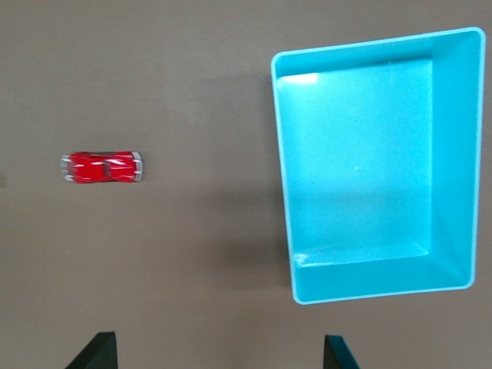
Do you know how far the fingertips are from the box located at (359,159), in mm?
428 mm from the fingertips.
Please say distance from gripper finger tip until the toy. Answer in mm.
404 mm.
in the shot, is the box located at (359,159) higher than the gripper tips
Yes.
